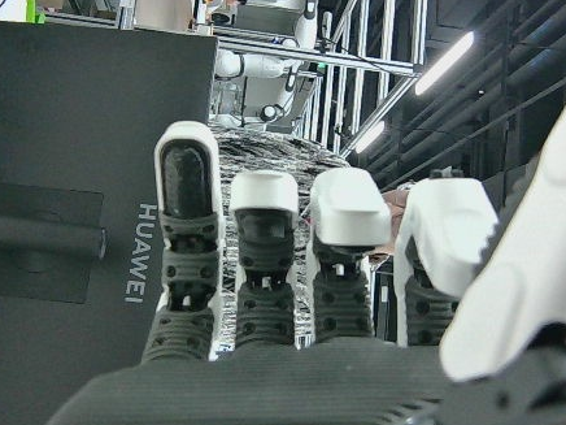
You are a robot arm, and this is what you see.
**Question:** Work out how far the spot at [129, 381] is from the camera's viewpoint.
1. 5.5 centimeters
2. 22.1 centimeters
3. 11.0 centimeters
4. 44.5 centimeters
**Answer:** 3

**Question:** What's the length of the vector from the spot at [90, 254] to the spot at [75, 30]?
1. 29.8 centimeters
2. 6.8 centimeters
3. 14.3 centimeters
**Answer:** 1

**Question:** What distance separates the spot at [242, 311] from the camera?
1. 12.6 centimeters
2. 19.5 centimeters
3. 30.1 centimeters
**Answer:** 2

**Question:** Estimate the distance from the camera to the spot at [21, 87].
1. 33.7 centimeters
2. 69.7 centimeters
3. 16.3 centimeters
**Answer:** 2

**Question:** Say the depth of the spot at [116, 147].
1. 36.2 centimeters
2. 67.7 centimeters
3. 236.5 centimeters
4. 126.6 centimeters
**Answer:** 2

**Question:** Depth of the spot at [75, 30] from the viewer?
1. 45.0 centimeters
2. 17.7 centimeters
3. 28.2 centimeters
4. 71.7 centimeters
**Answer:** 4

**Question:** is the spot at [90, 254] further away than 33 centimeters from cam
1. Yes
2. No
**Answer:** 1

